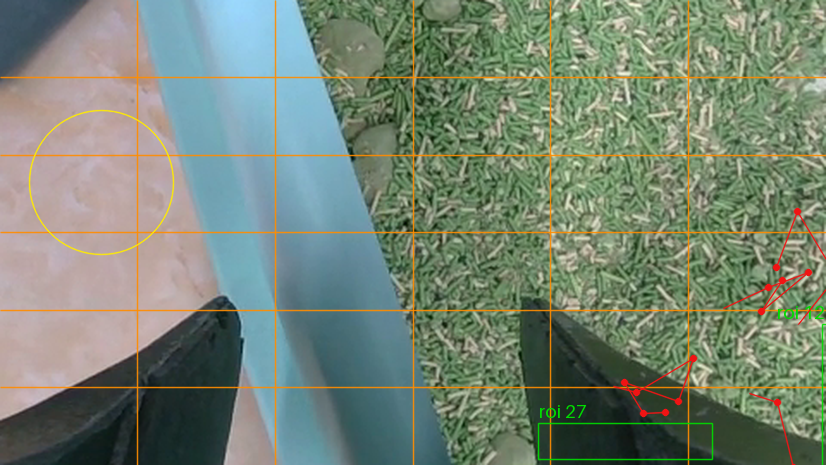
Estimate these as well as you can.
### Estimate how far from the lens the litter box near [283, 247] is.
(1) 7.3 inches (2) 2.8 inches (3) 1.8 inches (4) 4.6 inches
4

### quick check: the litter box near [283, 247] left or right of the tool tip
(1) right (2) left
2

